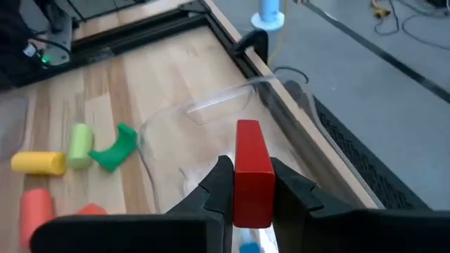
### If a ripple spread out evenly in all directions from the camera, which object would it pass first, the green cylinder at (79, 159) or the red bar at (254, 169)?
The red bar.

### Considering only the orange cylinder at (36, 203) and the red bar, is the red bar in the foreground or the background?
The foreground.

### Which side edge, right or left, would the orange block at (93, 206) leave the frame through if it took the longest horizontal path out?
Right.

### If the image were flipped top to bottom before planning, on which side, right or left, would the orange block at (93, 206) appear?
Left.

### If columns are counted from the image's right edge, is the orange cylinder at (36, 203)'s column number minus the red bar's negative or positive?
Positive.

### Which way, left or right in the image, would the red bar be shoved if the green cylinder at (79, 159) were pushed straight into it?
Right.

